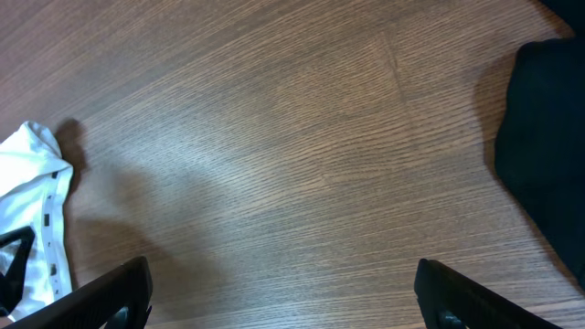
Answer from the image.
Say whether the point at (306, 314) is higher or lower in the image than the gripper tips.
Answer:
In the image, the point at (306, 314) appears lower than the gripper tips.
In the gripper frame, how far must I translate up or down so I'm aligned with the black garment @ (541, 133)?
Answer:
Nudge it 1.0 cm up.
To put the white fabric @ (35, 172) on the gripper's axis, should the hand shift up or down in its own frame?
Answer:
Move the gripper down.
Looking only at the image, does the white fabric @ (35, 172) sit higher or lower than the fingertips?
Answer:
The white fabric @ (35, 172) is higher in the image.
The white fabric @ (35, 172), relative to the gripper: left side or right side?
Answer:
Left for the white fabric @ (35, 172).
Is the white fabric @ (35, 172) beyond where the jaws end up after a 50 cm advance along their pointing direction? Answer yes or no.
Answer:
No.
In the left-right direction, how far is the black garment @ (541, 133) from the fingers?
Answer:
Maybe 16.1 cm to the right.
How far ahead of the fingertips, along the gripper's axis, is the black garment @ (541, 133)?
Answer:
10.9 cm forward.
